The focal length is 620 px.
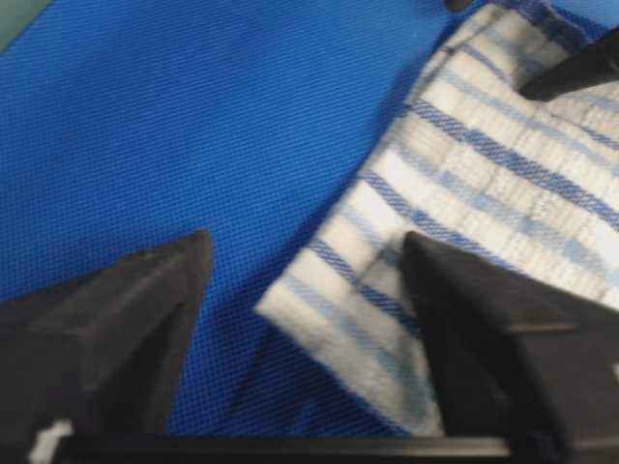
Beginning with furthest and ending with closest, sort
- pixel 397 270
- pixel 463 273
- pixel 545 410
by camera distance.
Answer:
1. pixel 397 270
2. pixel 463 273
3. pixel 545 410

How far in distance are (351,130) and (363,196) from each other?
0.081 ft

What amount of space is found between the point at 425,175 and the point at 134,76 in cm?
9.4

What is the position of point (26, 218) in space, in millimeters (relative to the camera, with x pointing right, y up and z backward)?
(-78, 3, -175)

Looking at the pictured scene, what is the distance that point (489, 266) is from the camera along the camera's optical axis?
0.425ft

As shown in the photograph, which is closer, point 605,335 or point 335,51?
point 605,335

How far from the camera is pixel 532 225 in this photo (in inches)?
6.71

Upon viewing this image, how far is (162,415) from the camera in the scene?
0.131 metres

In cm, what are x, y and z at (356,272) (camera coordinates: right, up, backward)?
(1.6, -1.2, -16.6)

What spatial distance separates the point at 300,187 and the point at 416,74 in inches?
2.10

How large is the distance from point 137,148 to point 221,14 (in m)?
0.055

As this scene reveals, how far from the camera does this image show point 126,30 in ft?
0.652

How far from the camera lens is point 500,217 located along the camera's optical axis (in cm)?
17.2

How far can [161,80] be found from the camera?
191mm

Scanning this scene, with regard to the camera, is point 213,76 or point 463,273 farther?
point 213,76

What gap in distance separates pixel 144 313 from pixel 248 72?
10.2cm

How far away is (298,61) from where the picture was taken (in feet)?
0.640

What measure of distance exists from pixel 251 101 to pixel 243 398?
88 millimetres

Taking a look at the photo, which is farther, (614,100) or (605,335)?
(614,100)

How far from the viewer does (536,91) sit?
7.33 inches

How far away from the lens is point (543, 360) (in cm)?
8.9

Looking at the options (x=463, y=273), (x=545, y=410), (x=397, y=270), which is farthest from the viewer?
(x=397, y=270)

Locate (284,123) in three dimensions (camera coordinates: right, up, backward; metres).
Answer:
(-0.004, 0.032, -0.186)
